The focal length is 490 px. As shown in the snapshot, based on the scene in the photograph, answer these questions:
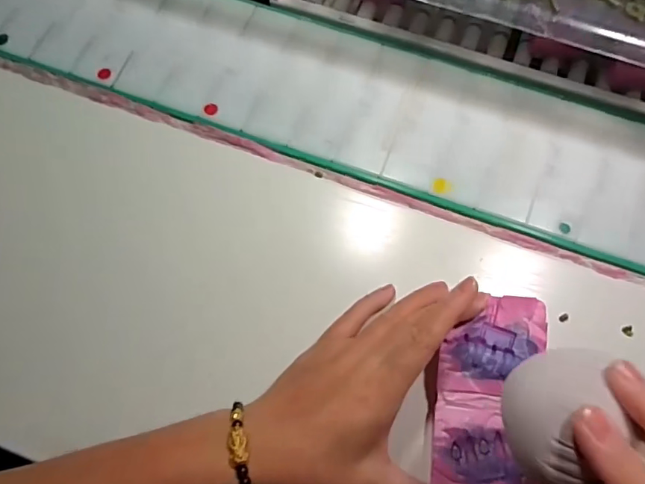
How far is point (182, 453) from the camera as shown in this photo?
0.28 m

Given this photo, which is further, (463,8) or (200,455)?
(463,8)

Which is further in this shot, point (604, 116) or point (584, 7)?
point (604, 116)

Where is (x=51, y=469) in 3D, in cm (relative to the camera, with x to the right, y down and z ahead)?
(-13.9, 12.0, 27.8)

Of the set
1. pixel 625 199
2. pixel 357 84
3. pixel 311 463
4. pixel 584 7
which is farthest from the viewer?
pixel 357 84

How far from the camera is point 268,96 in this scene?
1.322 ft

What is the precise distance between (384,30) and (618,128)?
206mm

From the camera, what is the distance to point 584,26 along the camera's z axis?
0.949ft

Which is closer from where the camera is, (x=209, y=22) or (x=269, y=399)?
(x=269, y=399)

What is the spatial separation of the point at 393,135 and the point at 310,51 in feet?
0.33

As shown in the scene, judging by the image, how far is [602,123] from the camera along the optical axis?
360mm

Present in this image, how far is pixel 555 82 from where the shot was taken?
1.252 feet

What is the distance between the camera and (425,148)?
37.4 cm

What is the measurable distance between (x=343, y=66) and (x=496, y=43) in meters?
0.13

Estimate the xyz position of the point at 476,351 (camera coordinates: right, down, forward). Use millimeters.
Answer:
(101, 70, 305)

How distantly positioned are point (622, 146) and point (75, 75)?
1.445ft

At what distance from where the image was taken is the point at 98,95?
0.42 metres

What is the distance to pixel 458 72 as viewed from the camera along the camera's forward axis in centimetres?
38.8

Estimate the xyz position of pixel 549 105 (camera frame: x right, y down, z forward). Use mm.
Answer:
(181, -108, 371)

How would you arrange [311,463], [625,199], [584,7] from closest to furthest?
1. [311,463]
2. [584,7]
3. [625,199]

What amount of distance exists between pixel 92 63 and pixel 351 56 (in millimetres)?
212

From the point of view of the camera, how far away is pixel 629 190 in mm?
342

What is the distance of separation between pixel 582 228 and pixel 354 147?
0.18 meters
